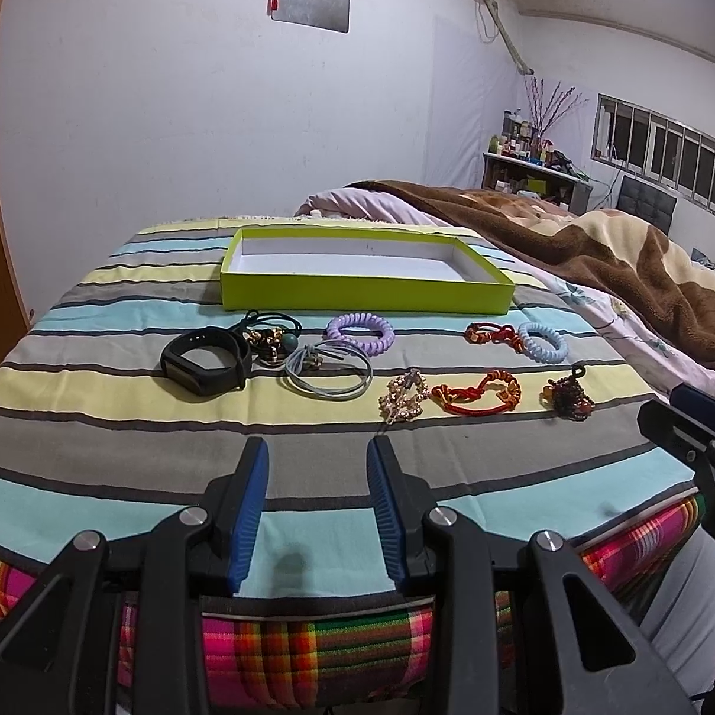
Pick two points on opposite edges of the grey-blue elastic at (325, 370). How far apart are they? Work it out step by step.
Actual size ≈ 6.0 cm
Opposite edges: (284, 370), (372, 370)
Size in pixels = 372 - 284 = 88 px
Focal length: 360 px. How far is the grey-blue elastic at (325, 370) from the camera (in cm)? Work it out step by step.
Distance from the camera = focal length × actual size / size in pixels = 360 × 6.0 / 88 = 24.5 cm
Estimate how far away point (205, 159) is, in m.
1.207
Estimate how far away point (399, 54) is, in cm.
135.3
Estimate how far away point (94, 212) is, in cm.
106.9
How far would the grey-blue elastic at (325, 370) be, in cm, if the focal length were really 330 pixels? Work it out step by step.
Distance from the camera = focal length × actual size / size in pixels = 330 × 6.0 / 88 = 22.5 cm
